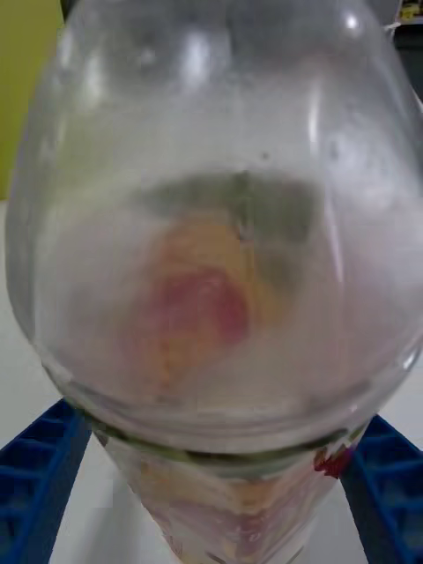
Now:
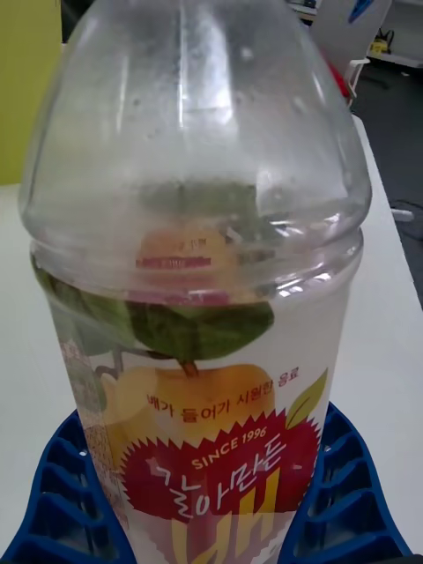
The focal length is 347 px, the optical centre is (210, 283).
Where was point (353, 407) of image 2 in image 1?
out of view
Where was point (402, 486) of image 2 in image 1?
out of view
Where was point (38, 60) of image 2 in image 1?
[47, 63]
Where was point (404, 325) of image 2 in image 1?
out of view
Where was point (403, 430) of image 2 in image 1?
out of view
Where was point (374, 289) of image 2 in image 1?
out of view
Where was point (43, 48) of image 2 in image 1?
[50, 50]
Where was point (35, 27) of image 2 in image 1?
[39, 30]
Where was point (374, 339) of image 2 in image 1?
out of view
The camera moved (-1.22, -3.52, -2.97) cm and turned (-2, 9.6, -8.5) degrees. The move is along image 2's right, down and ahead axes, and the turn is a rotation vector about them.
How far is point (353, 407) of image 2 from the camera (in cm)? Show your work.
In image 1: out of view, so can't triangulate
Estimated depth: about 25.3 cm
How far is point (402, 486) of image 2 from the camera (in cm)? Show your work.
In image 1: out of view, so can't triangulate
Estimated depth: about 22.0 cm
